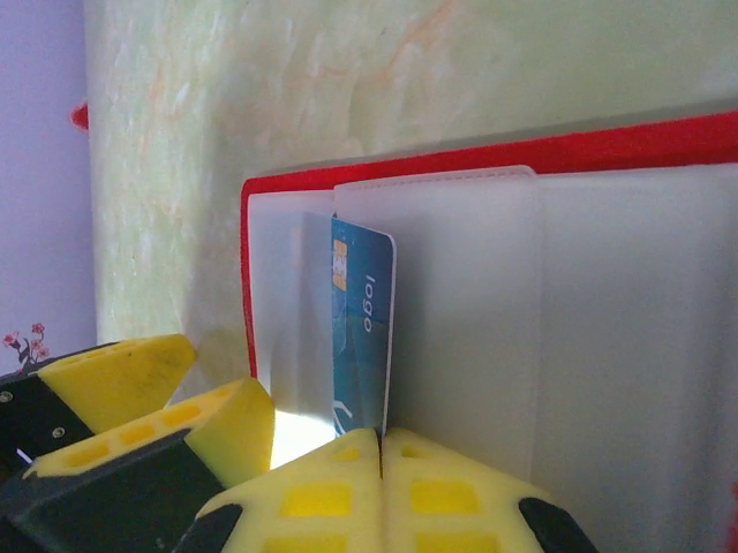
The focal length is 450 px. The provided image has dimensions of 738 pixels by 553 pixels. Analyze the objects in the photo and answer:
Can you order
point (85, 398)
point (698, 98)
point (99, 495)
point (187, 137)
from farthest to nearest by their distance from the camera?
point (187, 137) → point (85, 398) → point (99, 495) → point (698, 98)

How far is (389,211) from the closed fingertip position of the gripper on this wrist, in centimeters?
5.2

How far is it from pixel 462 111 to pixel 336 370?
0.067 metres

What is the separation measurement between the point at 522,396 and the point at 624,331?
0.071 ft

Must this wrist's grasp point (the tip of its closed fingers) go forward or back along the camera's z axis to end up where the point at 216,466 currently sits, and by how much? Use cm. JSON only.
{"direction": "forward", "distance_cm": 2.3}

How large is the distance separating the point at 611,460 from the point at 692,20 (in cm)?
6.4

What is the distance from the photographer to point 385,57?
107 mm

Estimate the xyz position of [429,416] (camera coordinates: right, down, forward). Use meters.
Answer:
(0.012, 0.030, 0.098)

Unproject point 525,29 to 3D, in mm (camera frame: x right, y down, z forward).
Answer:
(27, -44, 79)

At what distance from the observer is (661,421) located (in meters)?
0.062

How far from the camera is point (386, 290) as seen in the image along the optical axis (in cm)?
9.4

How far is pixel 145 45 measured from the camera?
27.0 cm

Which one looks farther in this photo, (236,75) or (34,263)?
(34,263)

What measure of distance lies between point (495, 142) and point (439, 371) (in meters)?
0.047

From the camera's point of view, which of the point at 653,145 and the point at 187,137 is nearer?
the point at 653,145

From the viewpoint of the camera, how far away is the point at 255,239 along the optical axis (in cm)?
16.2

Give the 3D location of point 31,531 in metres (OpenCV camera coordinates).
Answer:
(-0.071, 0.053, 0.093)

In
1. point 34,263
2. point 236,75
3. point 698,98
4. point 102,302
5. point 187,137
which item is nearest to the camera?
point 698,98

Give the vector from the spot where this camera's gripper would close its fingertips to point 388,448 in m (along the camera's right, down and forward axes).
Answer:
(0.001, -0.006, -0.012)

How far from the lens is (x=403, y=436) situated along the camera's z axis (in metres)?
0.086

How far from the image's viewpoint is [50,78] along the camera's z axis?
19.47 inches

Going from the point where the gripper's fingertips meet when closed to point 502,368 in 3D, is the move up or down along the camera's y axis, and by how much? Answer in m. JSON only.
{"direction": "up", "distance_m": 0.020}

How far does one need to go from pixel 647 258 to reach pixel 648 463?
30mm

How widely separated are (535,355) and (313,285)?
0.074 m

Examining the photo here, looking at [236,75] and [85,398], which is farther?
[85,398]

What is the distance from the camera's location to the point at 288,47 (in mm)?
142

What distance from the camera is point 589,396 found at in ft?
0.229
